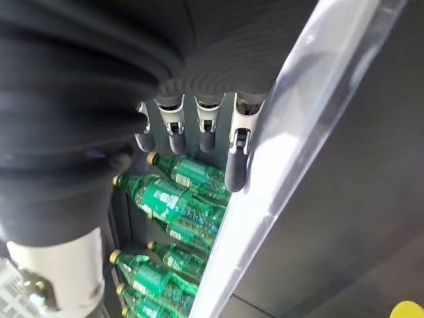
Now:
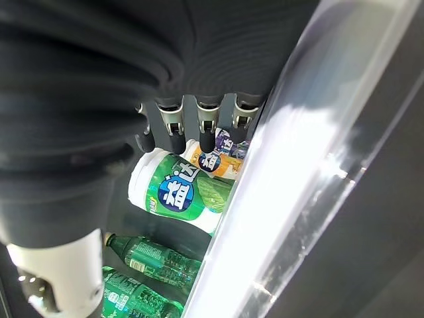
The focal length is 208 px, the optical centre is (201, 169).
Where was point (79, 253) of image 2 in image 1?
on the gripper
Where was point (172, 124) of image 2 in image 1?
on the gripper
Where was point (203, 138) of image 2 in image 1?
on the gripper
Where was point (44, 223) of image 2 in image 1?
on the gripper
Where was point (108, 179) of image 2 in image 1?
on the gripper
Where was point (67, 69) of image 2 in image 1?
on the gripper
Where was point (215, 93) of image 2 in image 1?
on the gripper
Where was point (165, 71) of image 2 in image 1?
on the gripper
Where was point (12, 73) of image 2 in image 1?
on the gripper
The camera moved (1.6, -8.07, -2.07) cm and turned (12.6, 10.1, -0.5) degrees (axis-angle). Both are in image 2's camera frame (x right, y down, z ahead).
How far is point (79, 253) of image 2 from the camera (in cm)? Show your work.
Same point in image 1: it moves with the camera, so can't triangulate
Depth ≈ 6.3 cm
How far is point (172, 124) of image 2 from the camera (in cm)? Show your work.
Same point in image 1: it moves with the camera, so can't triangulate
Depth ≈ 14.2 cm
